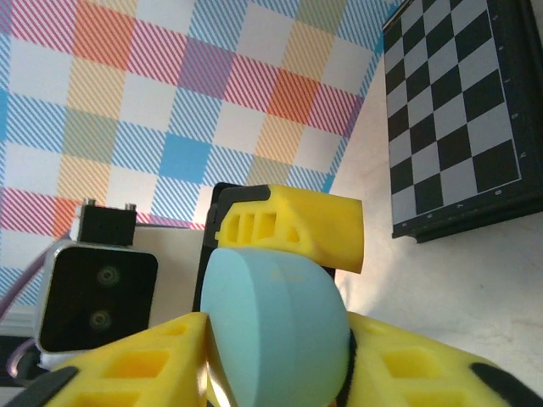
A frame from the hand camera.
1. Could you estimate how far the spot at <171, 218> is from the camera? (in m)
It's 0.699 meters away.
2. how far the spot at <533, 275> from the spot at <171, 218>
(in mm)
597 millimeters
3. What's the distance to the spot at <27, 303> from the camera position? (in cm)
Roughly 68.4 centimeters from the viewpoint.
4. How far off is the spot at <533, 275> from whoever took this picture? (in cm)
Estimated at 29.4 centimeters.
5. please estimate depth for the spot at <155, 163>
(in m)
Close to 0.650 meters.
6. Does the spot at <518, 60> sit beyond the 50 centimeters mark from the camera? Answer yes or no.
No.
